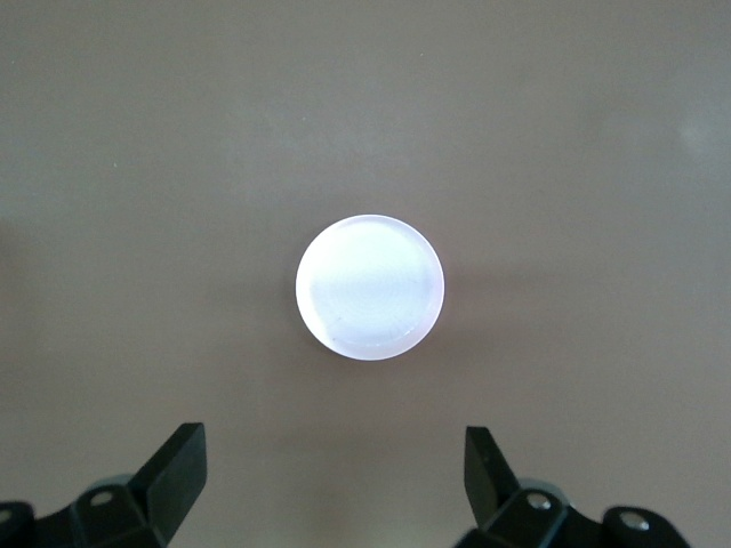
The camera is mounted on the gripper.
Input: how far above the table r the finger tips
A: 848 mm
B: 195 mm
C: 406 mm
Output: C: 406 mm
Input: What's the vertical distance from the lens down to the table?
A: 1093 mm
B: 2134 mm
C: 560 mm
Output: C: 560 mm
